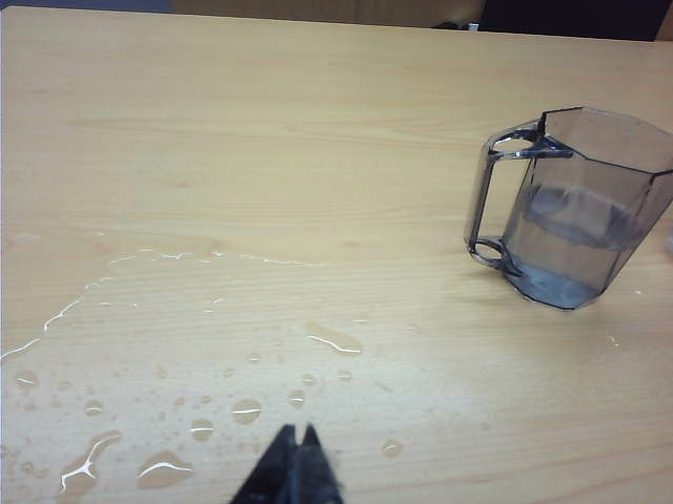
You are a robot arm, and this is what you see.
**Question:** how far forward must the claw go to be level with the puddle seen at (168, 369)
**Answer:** 12.0 centimeters

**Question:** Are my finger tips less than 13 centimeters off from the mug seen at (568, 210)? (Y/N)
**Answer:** N

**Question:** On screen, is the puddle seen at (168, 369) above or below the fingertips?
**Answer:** above

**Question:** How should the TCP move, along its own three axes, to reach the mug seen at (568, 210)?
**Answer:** right 12.8 centimeters / down 2.6 centimeters / forward 17.5 centimeters

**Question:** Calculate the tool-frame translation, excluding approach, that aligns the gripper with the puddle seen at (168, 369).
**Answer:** left 8.2 centimeters / down 9.1 centimeters

